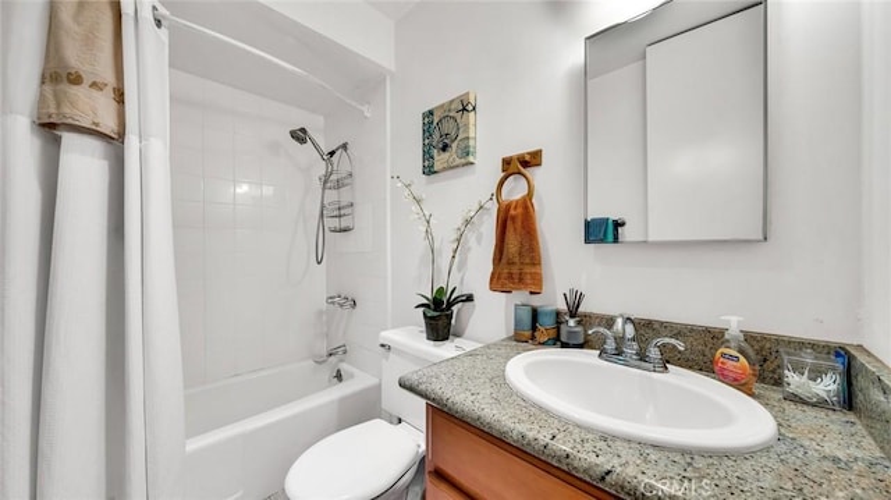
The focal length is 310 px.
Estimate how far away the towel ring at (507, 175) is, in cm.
110.7
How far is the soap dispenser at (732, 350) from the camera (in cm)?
65.4
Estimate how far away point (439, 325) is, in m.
1.23
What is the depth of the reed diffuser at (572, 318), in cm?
93.9
